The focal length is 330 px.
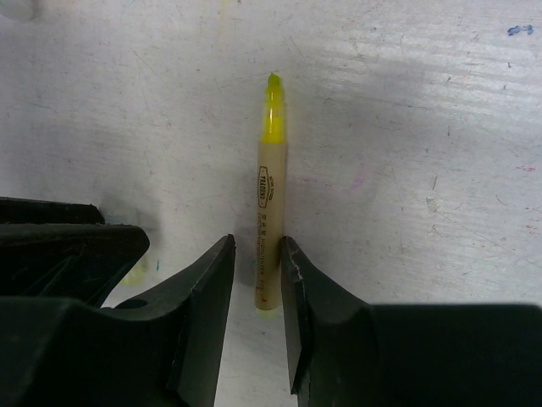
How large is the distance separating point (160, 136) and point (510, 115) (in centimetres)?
13.9

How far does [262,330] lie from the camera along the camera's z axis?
0.168 metres

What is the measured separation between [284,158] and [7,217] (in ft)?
0.391

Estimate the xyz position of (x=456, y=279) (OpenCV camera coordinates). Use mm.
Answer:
(74, 28, 132)

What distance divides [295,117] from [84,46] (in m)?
0.105

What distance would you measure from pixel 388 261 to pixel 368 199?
1.10 inches

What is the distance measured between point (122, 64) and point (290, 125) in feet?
0.270

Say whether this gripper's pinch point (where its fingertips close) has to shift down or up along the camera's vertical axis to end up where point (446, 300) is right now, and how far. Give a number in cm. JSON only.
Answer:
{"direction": "down", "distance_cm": 2.1}

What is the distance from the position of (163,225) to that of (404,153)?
4.58 inches

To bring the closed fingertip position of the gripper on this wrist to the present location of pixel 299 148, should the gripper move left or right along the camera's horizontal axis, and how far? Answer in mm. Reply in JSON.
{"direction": "right", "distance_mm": 18}

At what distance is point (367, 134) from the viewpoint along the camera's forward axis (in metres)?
0.127

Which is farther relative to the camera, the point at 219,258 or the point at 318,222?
the point at 318,222

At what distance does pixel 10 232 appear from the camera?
4.07 inches

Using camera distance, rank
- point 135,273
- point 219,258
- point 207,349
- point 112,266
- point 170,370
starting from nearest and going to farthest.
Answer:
point 170,370
point 207,349
point 219,258
point 112,266
point 135,273

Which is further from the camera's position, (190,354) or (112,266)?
(112,266)

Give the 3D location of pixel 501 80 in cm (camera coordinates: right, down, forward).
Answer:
(7.7, -4.3, 10.9)

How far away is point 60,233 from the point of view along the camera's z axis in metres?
0.119

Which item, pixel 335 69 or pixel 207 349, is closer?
pixel 207 349

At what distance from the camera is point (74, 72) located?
15.7 cm

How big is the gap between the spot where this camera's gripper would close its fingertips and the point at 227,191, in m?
0.028

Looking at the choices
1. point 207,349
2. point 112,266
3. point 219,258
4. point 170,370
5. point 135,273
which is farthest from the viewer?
point 135,273

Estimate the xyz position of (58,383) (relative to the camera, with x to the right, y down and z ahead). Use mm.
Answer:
(-23, 19, 36)

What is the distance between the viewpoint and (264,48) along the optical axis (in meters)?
0.129

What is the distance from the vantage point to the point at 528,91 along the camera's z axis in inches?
4.26

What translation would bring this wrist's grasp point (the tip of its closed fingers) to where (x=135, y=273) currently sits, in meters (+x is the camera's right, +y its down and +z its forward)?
(-0.069, 0.019, 0.032)

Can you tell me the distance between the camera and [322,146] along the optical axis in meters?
0.133

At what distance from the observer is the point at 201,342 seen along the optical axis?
0.293 feet
